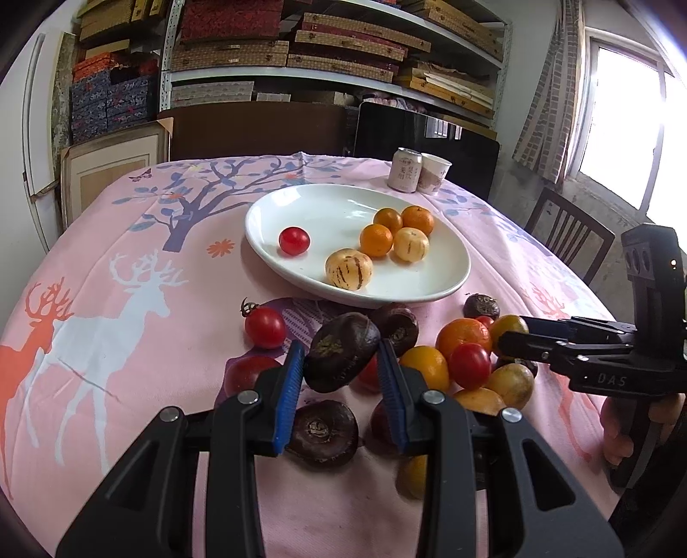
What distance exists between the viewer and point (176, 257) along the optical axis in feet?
0.81

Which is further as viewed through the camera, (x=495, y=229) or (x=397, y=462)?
(x=495, y=229)

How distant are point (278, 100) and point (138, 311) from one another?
121.7 cm

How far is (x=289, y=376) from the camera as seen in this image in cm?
8.8

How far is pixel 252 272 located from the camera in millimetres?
248

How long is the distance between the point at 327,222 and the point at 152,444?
0.32 meters

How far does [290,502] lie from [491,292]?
0.30m

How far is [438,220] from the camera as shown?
1.133 feet

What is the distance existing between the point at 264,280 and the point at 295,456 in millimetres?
161

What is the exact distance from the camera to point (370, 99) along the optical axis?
44.38 inches

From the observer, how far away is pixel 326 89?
109.0 centimetres

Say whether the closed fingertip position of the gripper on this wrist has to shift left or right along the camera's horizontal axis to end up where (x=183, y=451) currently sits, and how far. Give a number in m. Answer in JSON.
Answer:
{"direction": "left", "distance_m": 0.043}

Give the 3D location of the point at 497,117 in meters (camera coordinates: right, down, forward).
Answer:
(1.085, -1.142, 1.317)

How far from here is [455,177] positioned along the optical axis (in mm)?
1357

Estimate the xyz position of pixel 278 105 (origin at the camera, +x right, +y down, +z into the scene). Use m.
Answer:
(-0.277, -0.801, 0.979)

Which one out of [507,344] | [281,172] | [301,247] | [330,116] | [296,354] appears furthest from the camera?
[330,116]

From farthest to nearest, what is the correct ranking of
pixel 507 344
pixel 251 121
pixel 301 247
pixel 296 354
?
pixel 251 121 > pixel 301 247 > pixel 507 344 > pixel 296 354

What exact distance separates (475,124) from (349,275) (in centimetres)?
165.3

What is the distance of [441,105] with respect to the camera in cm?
118.5

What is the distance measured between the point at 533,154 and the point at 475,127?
39.7 cm

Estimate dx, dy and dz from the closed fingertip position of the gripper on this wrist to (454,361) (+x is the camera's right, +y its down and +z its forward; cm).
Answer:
(7.3, 1.5, 2.1)

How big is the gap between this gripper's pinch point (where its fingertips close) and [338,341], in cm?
1.6

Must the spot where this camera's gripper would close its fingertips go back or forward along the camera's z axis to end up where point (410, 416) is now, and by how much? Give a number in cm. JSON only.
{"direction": "back", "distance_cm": 6.4}

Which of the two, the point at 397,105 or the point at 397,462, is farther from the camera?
the point at 397,105

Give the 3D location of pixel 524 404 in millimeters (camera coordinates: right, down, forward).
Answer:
(133, 88, 142)

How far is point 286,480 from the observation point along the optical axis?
4.52 inches

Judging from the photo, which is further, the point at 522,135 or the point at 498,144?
the point at 498,144
